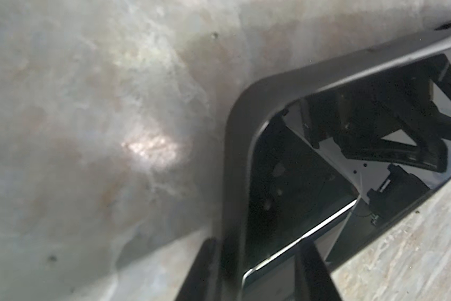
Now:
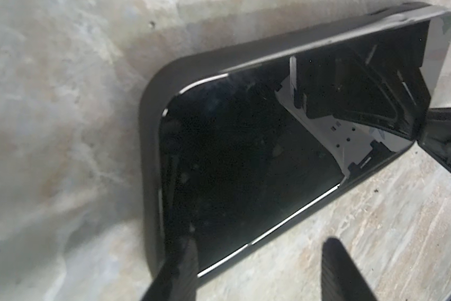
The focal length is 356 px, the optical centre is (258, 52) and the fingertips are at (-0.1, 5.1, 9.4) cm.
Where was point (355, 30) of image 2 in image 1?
[432, 46]
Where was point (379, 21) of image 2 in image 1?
out of view
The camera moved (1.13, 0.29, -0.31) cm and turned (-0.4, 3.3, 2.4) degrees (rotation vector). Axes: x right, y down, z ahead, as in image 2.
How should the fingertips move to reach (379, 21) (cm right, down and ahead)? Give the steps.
Match in image 1: out of view, so can't triangulate
Depth ~ 13.3 cm
Right of the camera = (x - centre x) * depth / focal length = (379 - 258) * 13.3 / 356 = 4.5 cm
Down from the camera = (y - centre y) * depth / focal length = (21 - 52) * 13.3 / 356 = -1.2 cm
From the fingertips = (right, down, depth) - fingertips = (4.5, -1.2, 13.3) - (-0.1, 5.1, 9.4) = (4.6, -6.3, 3.9) cm
Between the fingers? no
